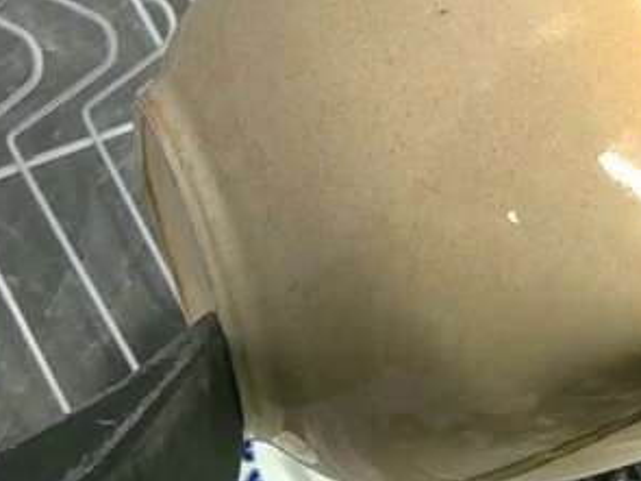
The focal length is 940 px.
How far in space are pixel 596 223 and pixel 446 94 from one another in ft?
0.084

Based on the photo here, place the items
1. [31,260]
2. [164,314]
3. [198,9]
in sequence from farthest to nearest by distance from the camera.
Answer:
[164,314] > [31,260] > [198,9]

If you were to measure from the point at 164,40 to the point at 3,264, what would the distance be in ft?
0.440

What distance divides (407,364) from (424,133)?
0.099ft

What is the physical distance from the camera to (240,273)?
130 mm

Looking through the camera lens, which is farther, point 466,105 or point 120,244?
point 120,244

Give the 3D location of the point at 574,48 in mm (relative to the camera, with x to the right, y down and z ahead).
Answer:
(34, -25, 120)

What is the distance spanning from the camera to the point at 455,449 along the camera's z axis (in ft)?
0.429

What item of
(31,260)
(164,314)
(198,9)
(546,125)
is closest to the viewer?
(546,125)

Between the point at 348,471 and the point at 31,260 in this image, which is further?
the point at 31,260

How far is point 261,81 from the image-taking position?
0.127 meters

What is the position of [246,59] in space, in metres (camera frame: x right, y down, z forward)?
(-0.009, -0.024, 0.128)

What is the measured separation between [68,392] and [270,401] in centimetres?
26.8

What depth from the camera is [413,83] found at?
121mm

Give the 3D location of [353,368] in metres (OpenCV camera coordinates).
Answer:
(0.005, 0.017, 0.127)

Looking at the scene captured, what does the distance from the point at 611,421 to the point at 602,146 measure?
0.040 meters

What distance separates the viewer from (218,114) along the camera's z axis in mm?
129

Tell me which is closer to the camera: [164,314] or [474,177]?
[474,177]

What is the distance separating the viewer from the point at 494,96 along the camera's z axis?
0.119 m

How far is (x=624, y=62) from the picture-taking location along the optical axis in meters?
0.119

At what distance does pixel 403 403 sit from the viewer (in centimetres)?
12.8

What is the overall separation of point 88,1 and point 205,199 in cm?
33.6

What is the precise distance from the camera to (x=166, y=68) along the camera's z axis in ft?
0.458
